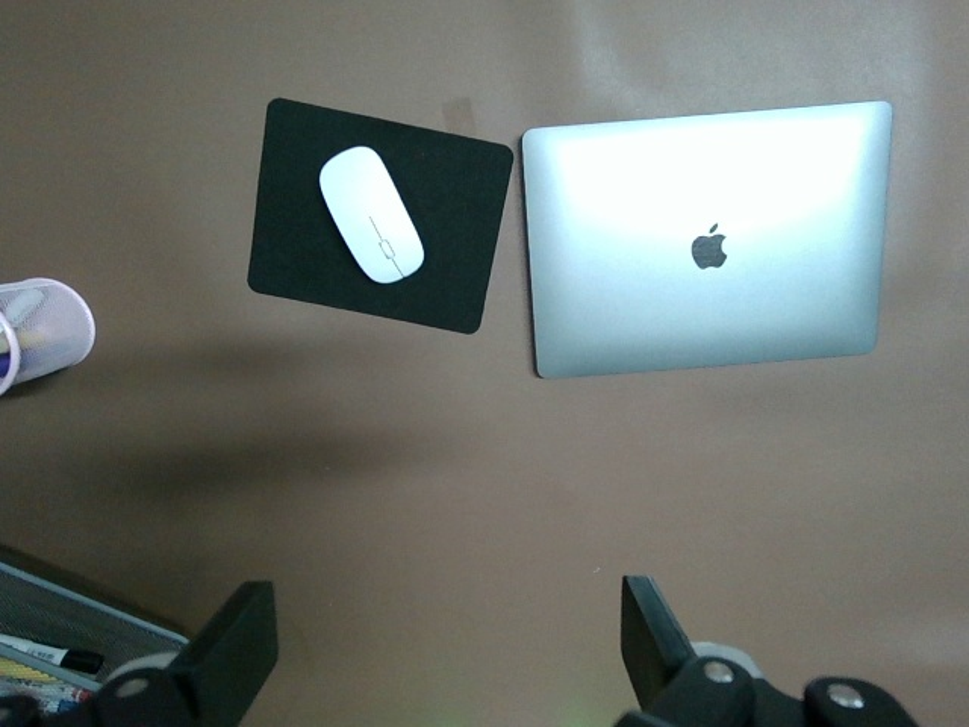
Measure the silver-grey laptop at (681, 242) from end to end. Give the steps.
Real span: about 30.0 cm
Edge pixels: (530, 254), (884, 226)
Apparent span = sqrt((884 - 530)^2 + (254 - 226)^2) = 355 px
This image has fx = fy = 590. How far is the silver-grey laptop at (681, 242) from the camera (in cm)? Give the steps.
Distance = focal length * real span / apparent span = 590 * 30.0 / 355 = 49.9 cm
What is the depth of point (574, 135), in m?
0.476
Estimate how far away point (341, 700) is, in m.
0.614
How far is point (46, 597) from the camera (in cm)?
54.5
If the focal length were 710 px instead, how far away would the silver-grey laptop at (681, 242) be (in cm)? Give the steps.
Distance = focal length * real span / apparent span = 710 * 30.0 / 355 = 60.0 cm
